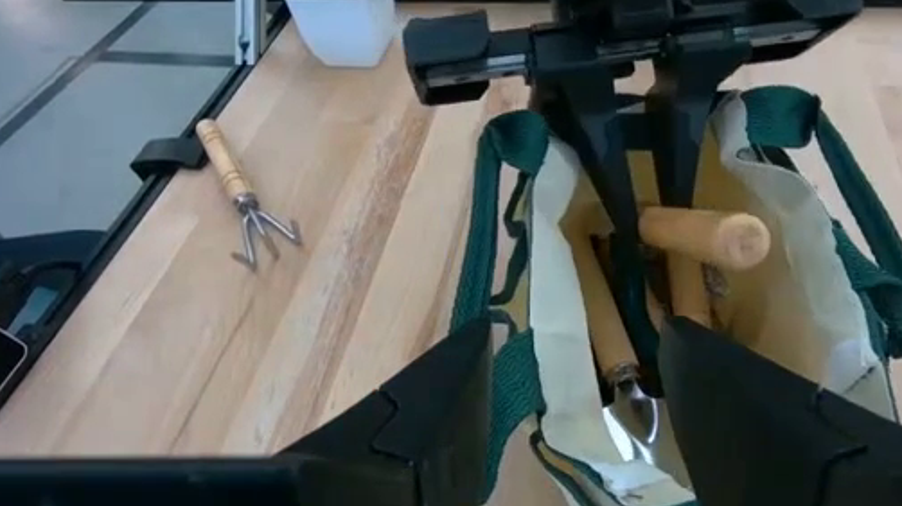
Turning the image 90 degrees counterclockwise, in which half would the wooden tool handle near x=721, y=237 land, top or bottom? top
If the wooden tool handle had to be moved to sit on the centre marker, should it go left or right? left
